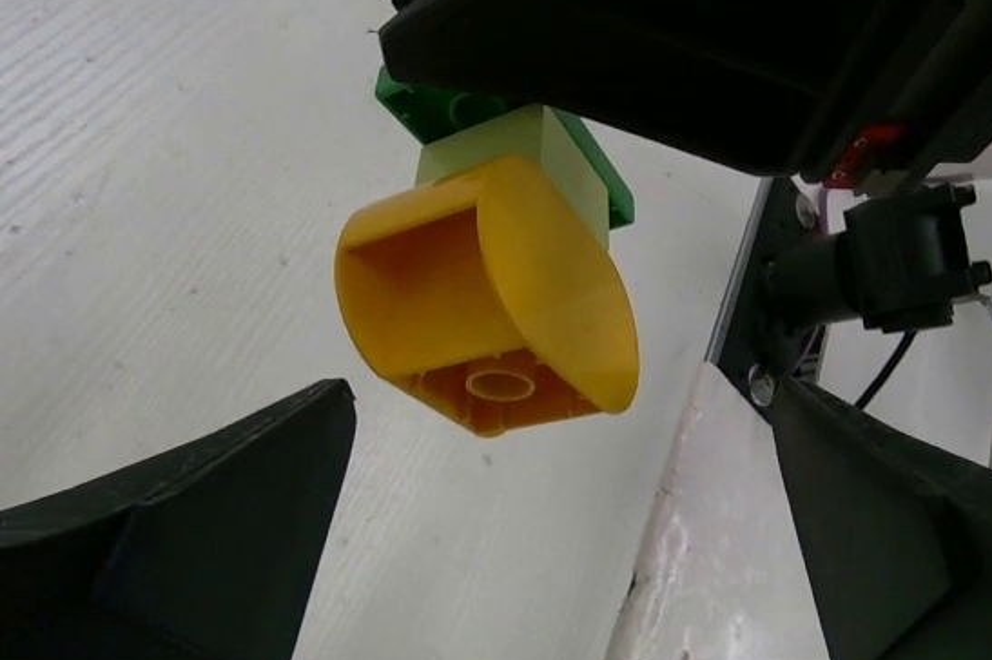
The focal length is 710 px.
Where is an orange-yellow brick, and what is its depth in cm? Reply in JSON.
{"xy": [492, 309], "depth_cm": 11.4}
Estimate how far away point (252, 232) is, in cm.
26.7
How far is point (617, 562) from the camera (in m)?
0.37
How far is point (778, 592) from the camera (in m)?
0.47
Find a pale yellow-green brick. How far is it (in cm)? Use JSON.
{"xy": [575, 178], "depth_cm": 14.4}
